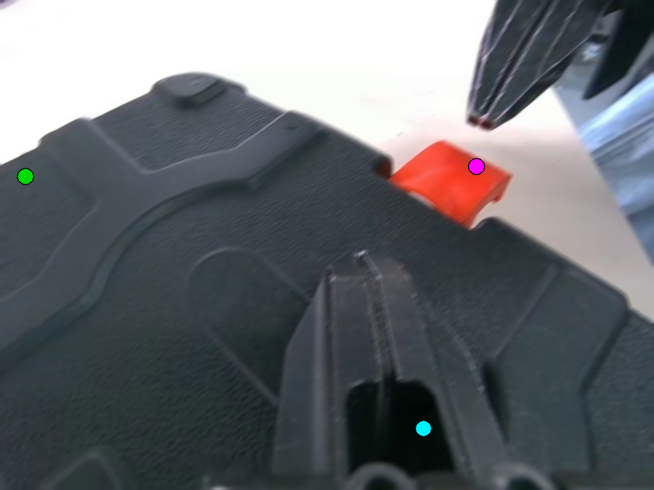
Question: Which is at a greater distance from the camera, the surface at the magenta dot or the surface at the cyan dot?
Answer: the surface at the magenta dot

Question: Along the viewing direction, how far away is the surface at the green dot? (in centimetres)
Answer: 13.0 centimeters

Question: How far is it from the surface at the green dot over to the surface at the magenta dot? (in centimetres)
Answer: 14.5 centimeters

